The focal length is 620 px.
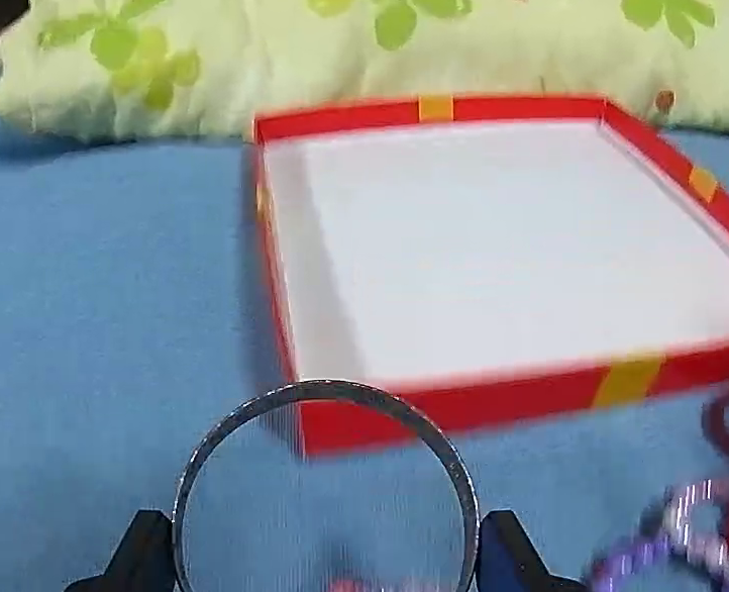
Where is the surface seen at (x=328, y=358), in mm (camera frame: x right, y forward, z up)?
(-15, 252, -25)

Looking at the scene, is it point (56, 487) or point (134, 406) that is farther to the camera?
point (134, 406)

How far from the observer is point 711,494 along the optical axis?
19.5 cm

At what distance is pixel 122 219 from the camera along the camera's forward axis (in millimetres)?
355

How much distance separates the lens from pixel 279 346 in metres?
0.261

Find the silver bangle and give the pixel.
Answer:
(326, 530)

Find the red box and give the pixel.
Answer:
(563, 389)

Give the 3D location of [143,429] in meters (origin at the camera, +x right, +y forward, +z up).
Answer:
(-0.086, 0.226, -0.051)

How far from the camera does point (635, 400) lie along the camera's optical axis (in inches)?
9.02

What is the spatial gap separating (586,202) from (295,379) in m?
0.220

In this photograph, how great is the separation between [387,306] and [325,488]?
9.7 cm

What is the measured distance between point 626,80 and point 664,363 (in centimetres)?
30.6

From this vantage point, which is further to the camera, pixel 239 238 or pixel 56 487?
pixel 239 238

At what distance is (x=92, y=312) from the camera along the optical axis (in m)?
0.285

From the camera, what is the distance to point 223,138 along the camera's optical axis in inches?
17.15

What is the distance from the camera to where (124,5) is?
41.4 centimetres

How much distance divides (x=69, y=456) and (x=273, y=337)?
0.329 ft

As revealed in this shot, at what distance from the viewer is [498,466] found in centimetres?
21.1

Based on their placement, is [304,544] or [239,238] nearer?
[304,544]
